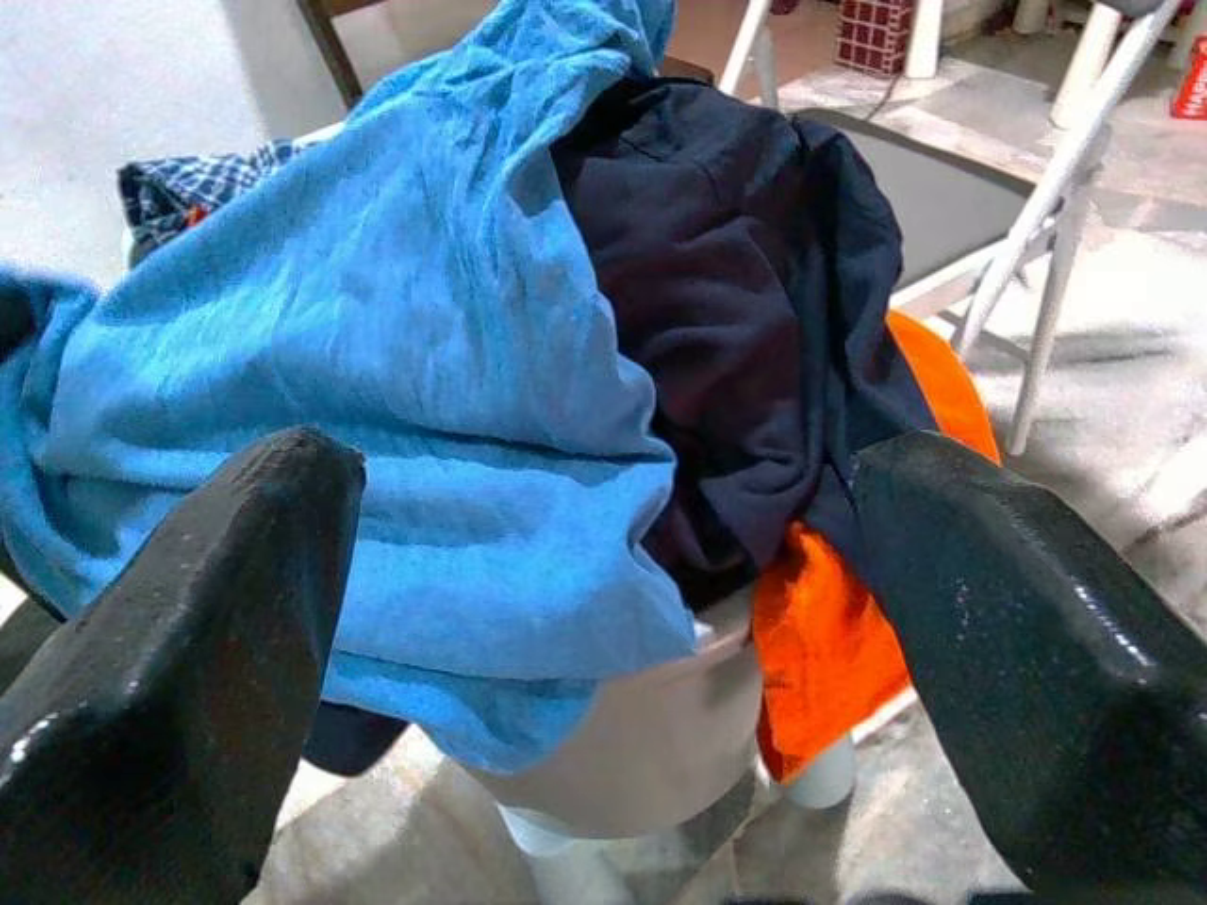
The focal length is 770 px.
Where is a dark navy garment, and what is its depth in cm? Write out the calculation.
Location: (736, 221)
Edges: (700, 84), (802, 515)
Span in the image = √((802 - 700)² + (515 - 84)²) = 443 px
Actual span ≈ 14.5 cm
Depth = focal length × actual span / span in the image = 770 × 14.5 / 443 = 25.2 cm
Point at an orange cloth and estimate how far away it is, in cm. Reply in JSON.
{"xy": [832, 658], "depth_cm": 22.9}
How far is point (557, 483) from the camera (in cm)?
21.3
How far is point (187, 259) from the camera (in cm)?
25.2
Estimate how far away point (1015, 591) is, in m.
0.069
